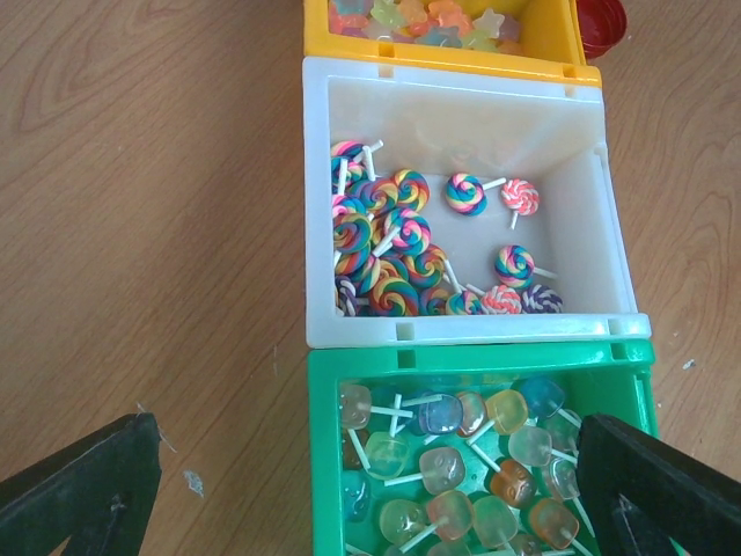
(1) Which vertical edge of the picture, left or right, is furthest from the yellow bin at (544, 41)?
Solution: left
(2) From the camera's view, which side of the red round lid, left or right, is farther from the gripper?
Solution: right
(3) Is a small leftward camera yaw a good way to centre the red round lid?
Solution: no
